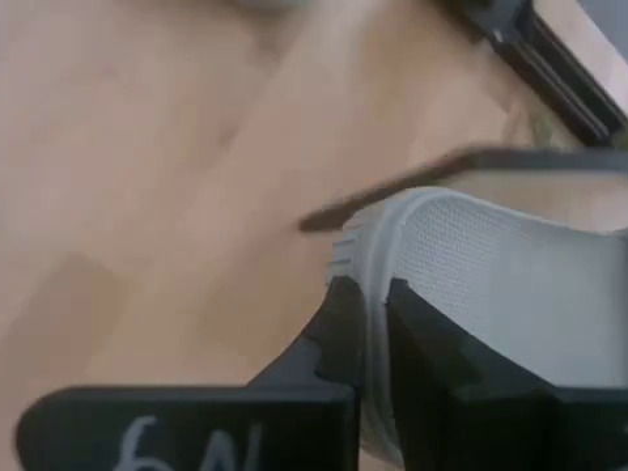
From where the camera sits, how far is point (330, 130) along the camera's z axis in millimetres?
362

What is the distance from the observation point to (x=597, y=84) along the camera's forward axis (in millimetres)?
534

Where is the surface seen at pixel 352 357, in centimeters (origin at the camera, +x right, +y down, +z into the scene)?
(0.6, 1.9, 6.7)

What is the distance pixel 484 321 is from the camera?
12.1 centimetres

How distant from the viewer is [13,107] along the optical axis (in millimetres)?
258

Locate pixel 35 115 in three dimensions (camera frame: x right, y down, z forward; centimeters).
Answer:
(-17.2, -7.4, 26.3)

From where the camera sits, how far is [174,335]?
0.925 feet

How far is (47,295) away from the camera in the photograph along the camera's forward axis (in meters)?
0.252

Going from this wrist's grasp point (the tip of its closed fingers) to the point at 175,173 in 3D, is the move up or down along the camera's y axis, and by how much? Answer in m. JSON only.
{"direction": "up", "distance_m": 0.062}

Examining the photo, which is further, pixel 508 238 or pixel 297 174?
pixel 297 174

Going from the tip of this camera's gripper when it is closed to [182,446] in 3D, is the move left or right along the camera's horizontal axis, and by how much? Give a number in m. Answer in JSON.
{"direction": "left", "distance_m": 0.023}

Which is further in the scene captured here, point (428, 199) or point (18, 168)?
point (18, 168)

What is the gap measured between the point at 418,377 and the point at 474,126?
429 millimetres

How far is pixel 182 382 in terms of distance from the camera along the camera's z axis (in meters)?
0.280

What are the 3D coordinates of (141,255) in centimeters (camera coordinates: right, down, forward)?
(-11.2, 1.3, 28.0)

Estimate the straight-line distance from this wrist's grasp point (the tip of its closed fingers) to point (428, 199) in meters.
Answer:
0.036

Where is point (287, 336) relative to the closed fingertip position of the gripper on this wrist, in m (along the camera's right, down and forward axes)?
(-0.032, 0.057, 0.208)

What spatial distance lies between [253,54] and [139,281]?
0.643 ft

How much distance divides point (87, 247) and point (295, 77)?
0.206 meters

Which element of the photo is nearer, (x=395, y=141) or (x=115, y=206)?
(x=115, y=206)

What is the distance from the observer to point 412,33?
424 millimetres

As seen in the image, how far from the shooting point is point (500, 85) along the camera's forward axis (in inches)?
18.69

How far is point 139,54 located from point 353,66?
0.597 feet

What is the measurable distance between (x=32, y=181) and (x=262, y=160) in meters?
0.151

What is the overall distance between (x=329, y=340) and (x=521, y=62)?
1.689 ft

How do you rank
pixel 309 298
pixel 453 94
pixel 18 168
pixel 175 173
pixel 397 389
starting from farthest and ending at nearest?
pixel 453 94 → pixel 309 298 → pixel 175 173 → pixel 18 168 → pixel 397 389

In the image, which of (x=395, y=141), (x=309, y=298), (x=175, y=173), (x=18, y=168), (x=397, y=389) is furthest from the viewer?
(x=395, y=141)
